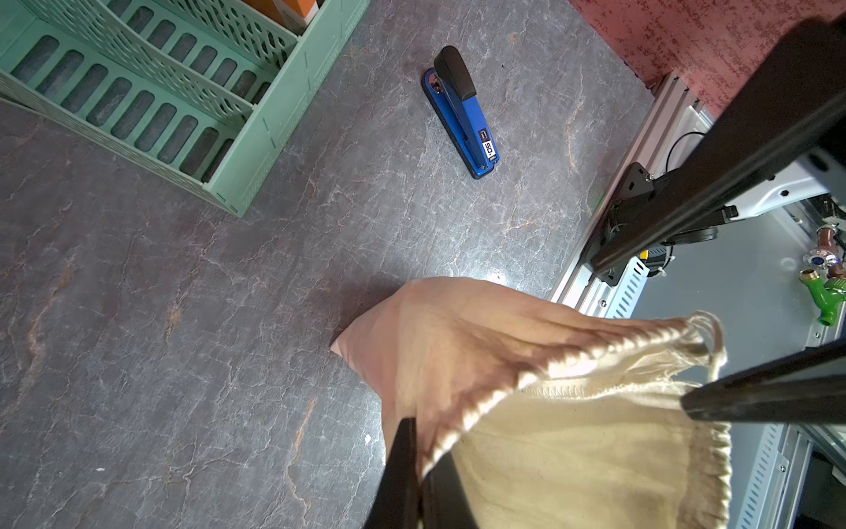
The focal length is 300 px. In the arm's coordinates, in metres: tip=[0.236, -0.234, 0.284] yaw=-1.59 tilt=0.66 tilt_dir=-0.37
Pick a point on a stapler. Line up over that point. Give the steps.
Stapler: at (462, 114)
Spot straight below the gripper: (361, 340)
Gap right in the picture ≈ 0.119 m
Gap up in the picture ≈ 0.269 m
Picture right, in the arm's axes = (cos(yaw), sin(yaw)) = (cos(-1.59), sin(-1.59)) = (-0.019, -1.000)
Picture up, in the arm's axes = (-sin(yaw), cos(yaw)) = (1.000, -0.019)
Move = gap right · picture right + gap up · picture up = 0.119 · (-0.019, -1.000) + 0.269 · (1.000, -0.019) = (0.267, -0.124) m
Goal = tip + move = (0.236, -0.234) + (0.267, -0.124) = (0.503, -0.358) m
Distance to move = √(0.267² + (-0.124)²) = 0.294 m
Lined up before the move (within 0.02 m)? 0.294 ≥ 0.02, so no
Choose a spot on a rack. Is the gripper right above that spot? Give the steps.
Rack: at (183, 106)
Spot straight below the gripper: (361, 340)
Gap right in the picture ≈ -0.203 m
Gap up in the picture ≈ 0.244 m
Picture right, in the arm's axes = (cos(yaw), sin(yaw)) = (cos(-1.59), sin(-1.59)) = (-0.019, -1.000)
Picture up, in the arm's axes = (-sin(yaw), cos(yaw)) = (1.000, -0.019)
Move = gap right · picture right + gap up · picture up = -0.203 · (-0.019, -1.000) + 0.244 · (1.000, -0.019) = (0.248, 0.198) m
Goal = tip + move = (0.236, -0.234) + (0.248, 0.198) = (0.484, -0.036) m
Distance to move = √(0.248² + 0.198²) = 0.317 m
Lined up (within 0.02 m)? 0.317 ≥ 0.02, so no
